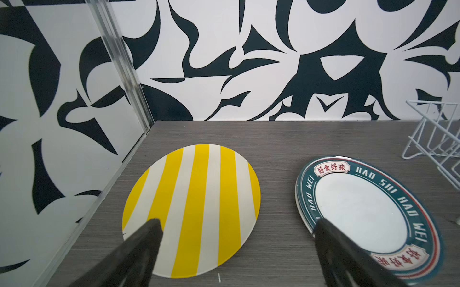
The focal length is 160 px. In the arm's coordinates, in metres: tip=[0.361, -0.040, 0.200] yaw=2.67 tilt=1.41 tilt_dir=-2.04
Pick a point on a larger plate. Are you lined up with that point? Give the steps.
Larger plate: pixel (347, 192)
Spot straight below the gripper: below the picture
Error right in the picture ~ 0.216 m
Error up in the picture ~ 0.146 m
Picture right, in the arm's axes = (cos(yaw), sin(yaw)) = (cos(2.67), sin(2.67)) = (-0.891, 0.454)
Picture up, in the arm's axes = (-sin(yaw), cos(yaw)) = (-0.454, -0.891)
Move = error right * picture right + error up * picture up = 0.216 * (-0.891, 0.454) + 0.146 * (-0.454, -0.891) = (-0.259, -0.032) m
Goal = tip + move = (0.361, -0.040) + (-0.259, -0.032) = (0.102, -0.072) m
Length of the move = sqrt((-0.259)**2 + (-0.032)**2) = 0.261 m
Lined up (within 0.02 m)? 0.261 >= 0.02, so no
